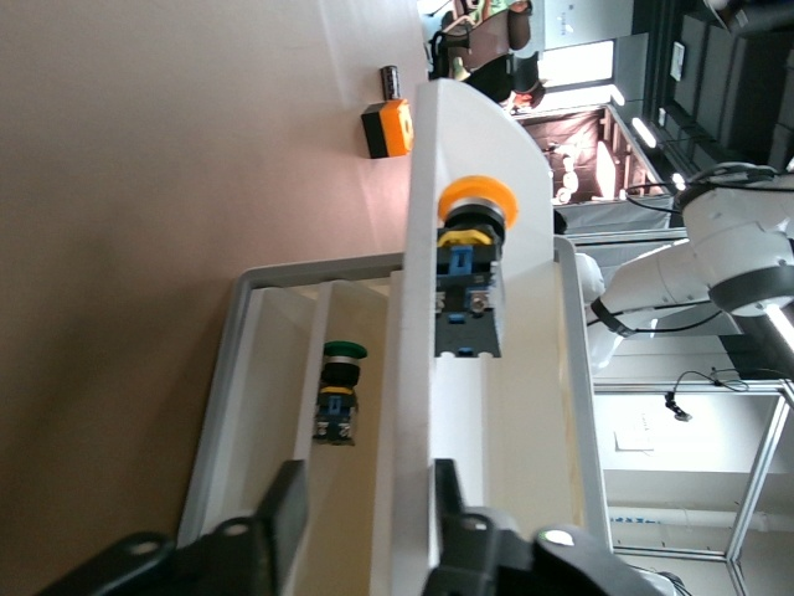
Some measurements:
> Tell me which way, left or right, the TCP should go for the green-capped button located at 338,391.
Left
> Measured only along the gripper's pointing direction, how far away from the fingertips is the green-capped button located at 338,391? [centimetres] No need to be exact.
19 cm
